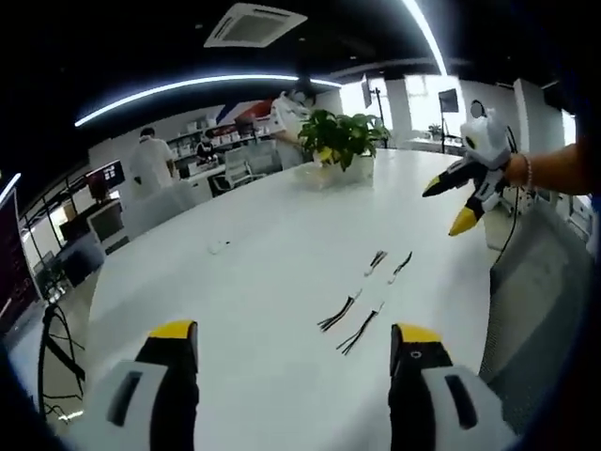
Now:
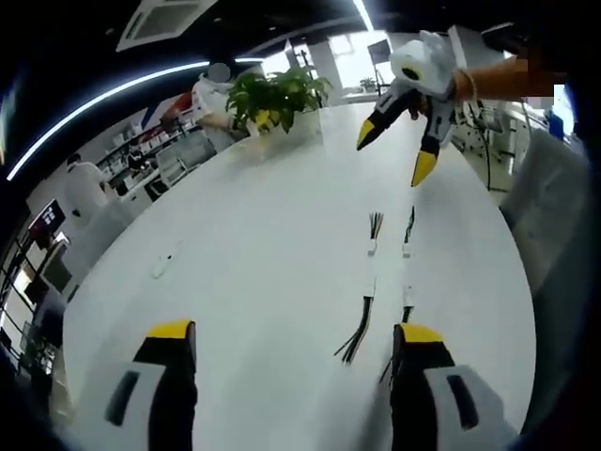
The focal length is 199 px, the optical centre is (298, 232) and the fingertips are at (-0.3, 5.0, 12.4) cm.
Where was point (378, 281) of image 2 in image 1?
[362, 292]
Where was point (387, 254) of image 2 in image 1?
[377, 278]
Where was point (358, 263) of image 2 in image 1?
[354, 278]
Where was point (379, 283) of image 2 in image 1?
[363, 293]
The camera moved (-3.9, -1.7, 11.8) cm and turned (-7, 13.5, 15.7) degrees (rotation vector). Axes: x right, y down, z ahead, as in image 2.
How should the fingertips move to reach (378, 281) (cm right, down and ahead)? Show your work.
Same point in image 1: (362, 292)
Lens distortion: small
With the camera's turn undone = (362, 292) rotated by (7, -13.5, -15.7) degrees = (322, 252)
Parallax in x = 322 - 378 = -56 px
Pixels from centre = 322 - 298 = 24 px
Depth = (focal length · move right - pixels from centre · move ahead) / parallax = (199 · (-3.9) - 24 · 11.8) / (-56) = (-776.1 - 283.2) / (-56) = -1059.3 / (-56) = 18.9 cm
Right of the camera ≈ 8.2 cm
Down from the camera ≈ 5.1 cm
Offset = (right, down, depth) - fingertips = (8.2, 5.1, 18.9) - (-0.3, 5.0, 12.4) = (8.5, 0.1, 6.5) cm
Would closing now pinch that exact spot? no
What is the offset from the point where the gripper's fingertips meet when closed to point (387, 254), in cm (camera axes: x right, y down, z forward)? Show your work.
Same point in image 1: (377, 278)
Lens distortion: small
With the camera's turn undone = (377, 278) rotated by (7, -13.5, -15.7) degrees = (332, 236)
Parallax in x = 332 - 387 = -55 px
Pixels from centre = 332 - 298 = 34 px
Depth = (focal length · move right - pixels from centre · move ahead) / parallax = (199 · (-3.9) - 34 · 11.8) / (-55) = (-776.1 - 401.2) / (-55) = -1177.3 / (-55) = 21.4 cm
Right of the camera ≈ 10.4 cm
Down from the camera ≈ 2.5 cm
Offset = (right, down, depth) - fingertips = (10.4, 2.5, 21.4) - (-0.3, 5.0, 12.4) = (10.7, -2.5, 9.0) cm
Would closing now pinch that exact spot? no
